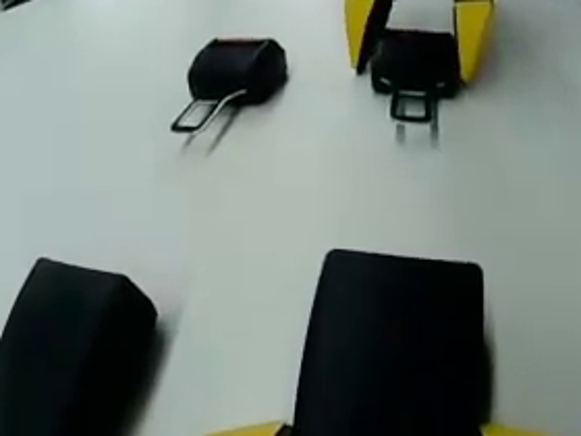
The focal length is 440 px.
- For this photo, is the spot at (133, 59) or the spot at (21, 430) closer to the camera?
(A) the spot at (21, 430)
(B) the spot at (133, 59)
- A
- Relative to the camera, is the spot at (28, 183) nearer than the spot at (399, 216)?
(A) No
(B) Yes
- A
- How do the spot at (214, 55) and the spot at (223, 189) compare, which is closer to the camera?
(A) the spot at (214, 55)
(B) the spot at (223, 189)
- B
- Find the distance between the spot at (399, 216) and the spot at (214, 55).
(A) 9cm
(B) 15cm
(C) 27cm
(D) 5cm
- B
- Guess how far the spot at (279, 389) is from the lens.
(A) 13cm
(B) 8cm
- A
